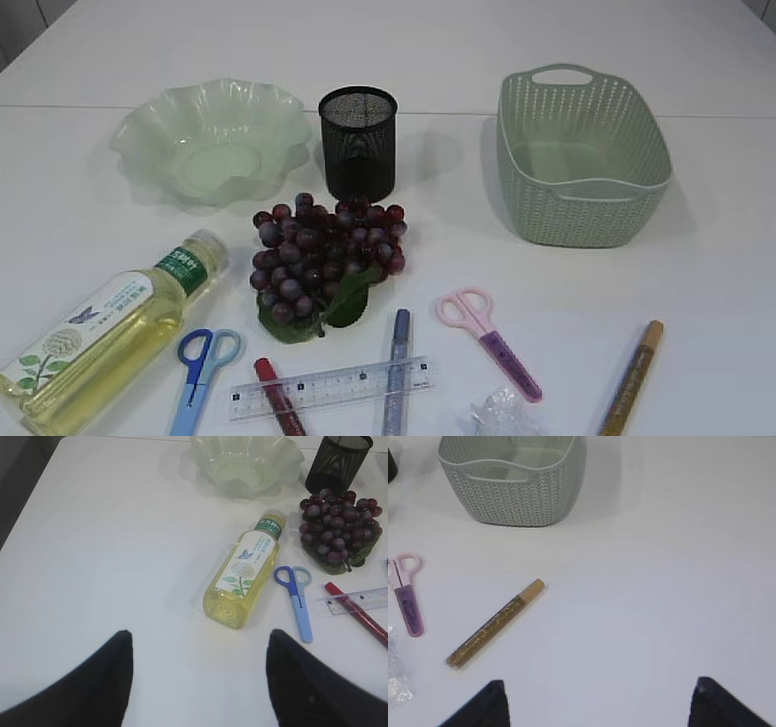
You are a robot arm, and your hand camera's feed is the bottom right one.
Input: Determine the left-right offset of the basket at column 513, row 475 from the fingertips. [centimetres] No need to be exact. Digits only. Use signs: + is right.
Output: -8
Input: from the fingertips, is the gold glue pen at column 495, row 624 under 12 centimeters away
(Y/N)
Output: N
Input: vertical offset, wrist-cam image, gripper line to the basket at column 513, row 475
[centimetres] No need to be exact. Digits only. Count down as positive.
Output: -3
Input: What distance is the basket at column 513, row 475 from the camera at? [centimetres] No need to be exact. Digits only.
Output: 42
